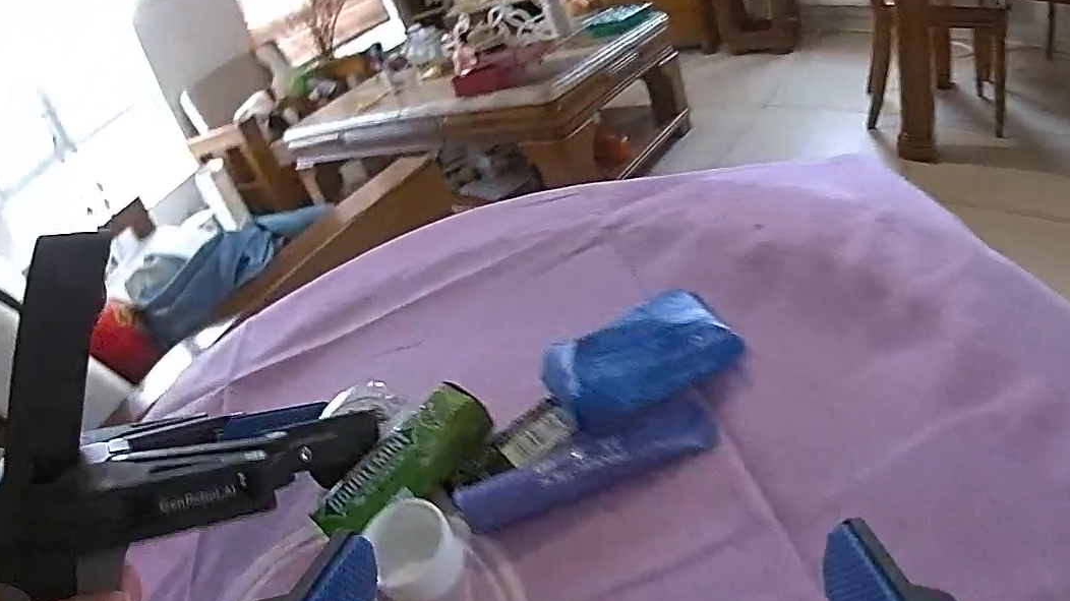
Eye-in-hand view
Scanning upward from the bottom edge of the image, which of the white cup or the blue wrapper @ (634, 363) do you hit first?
The white cup
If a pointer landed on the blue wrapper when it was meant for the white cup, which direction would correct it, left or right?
Left
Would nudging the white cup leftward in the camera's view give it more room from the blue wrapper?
Yes
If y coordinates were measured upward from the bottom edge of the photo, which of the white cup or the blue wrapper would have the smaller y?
The white cup
